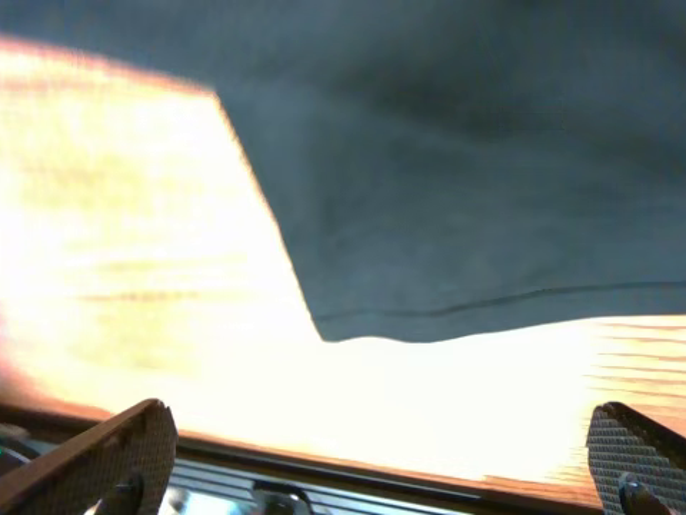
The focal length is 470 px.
Point (640,192) or point (85,305): which one is farther away from the camera? Point (85,305).
Find the real distance, not the image one, between point (495,421) and point (583,253). About 13.3 cm.
How far apart are point (292,492) and point (460,150) in real space, point to point? About 30.5 cm.
Point (495,421) or point (460,150): which one is nearer the camera? Point (460,150).
What depth does the camera see point (583,253) at? About 19.2 cm.
What is the depth value of point (292,492)? About 36.7 cm.
